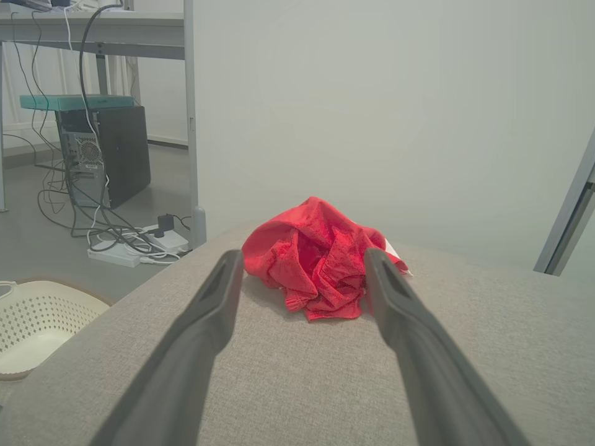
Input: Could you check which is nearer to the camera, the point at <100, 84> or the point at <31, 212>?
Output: the point at <31, 212>
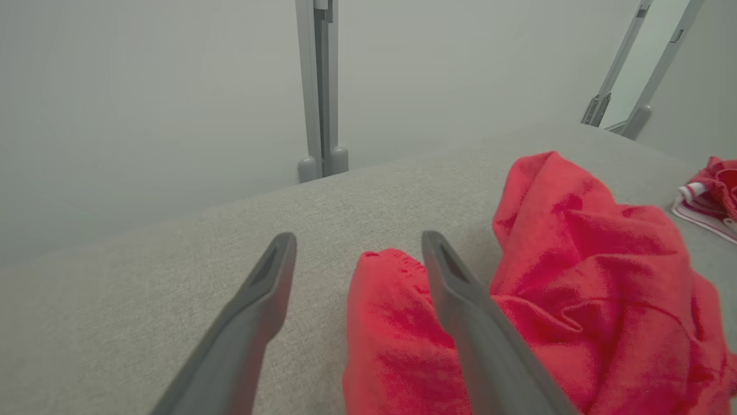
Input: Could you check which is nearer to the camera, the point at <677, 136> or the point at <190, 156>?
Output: the point at <190, 156>
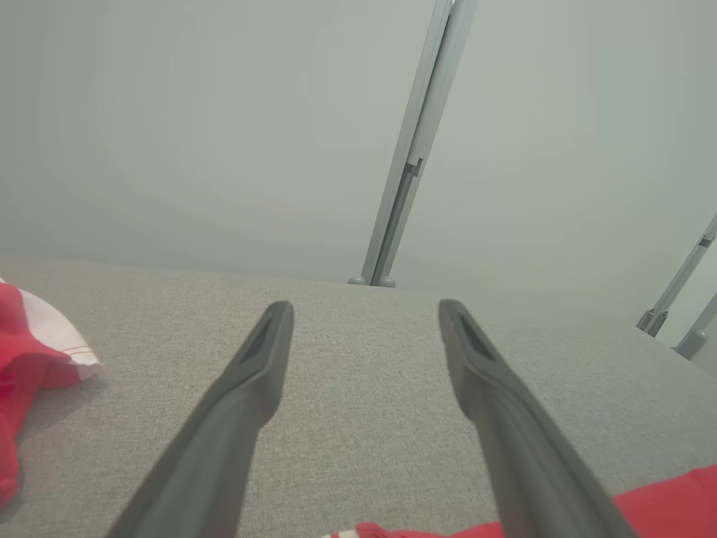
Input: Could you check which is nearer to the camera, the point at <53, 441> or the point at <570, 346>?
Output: the point at <53, 441>
